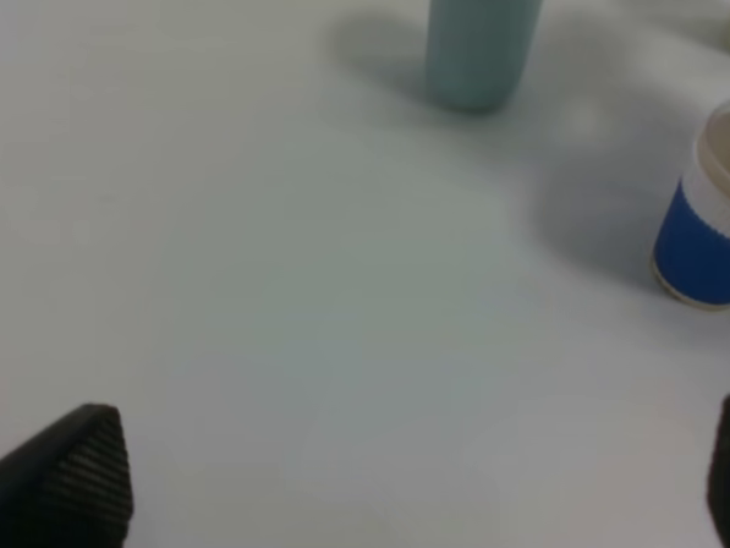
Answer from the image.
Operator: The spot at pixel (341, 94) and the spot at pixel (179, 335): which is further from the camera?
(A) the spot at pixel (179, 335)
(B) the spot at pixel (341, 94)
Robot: B
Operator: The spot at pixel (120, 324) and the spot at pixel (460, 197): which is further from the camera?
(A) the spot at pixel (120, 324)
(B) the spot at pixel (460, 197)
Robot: B
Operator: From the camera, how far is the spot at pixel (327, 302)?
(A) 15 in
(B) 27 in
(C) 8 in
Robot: A
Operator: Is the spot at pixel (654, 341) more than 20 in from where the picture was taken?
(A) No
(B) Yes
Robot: A
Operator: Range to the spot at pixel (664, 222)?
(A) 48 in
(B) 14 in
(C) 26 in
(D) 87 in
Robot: B
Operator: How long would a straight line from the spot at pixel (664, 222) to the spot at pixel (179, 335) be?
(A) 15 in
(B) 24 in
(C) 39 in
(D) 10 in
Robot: D
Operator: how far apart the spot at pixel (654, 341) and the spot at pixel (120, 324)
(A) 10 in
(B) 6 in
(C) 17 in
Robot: A
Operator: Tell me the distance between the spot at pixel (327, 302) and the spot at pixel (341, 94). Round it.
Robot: 6 in
